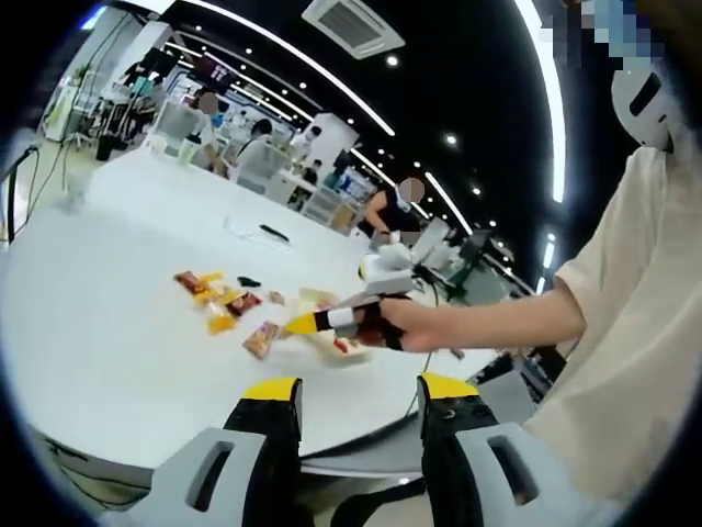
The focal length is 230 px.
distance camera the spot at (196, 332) 0.27m.
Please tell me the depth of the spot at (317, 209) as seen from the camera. 3.28m.
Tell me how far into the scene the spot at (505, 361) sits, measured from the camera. 2.71m.
